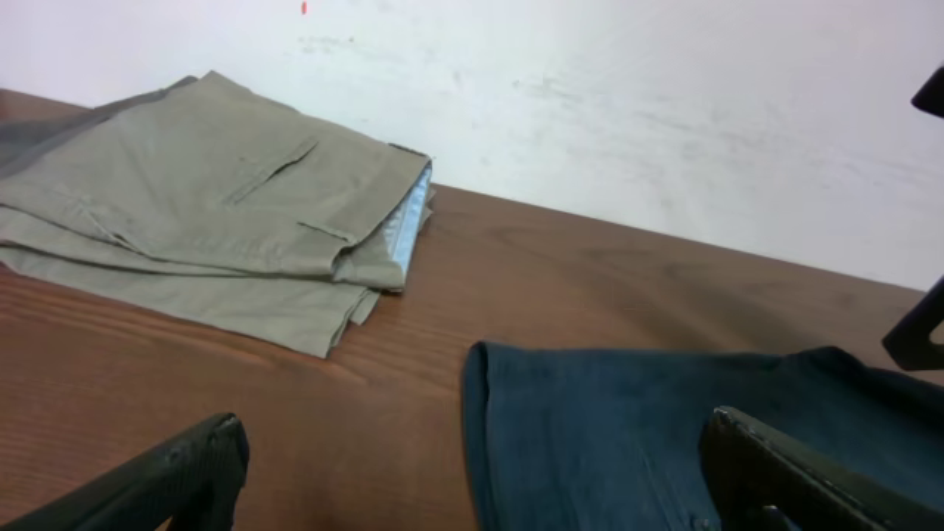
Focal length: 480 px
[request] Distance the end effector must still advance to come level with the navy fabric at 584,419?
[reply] Something like 6.5 inches.
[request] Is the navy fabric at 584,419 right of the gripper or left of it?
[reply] Right, that's it.
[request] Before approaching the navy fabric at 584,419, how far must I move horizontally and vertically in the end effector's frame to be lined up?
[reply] The gripper should go 2.8 inches to the right and 6.1 inches down.
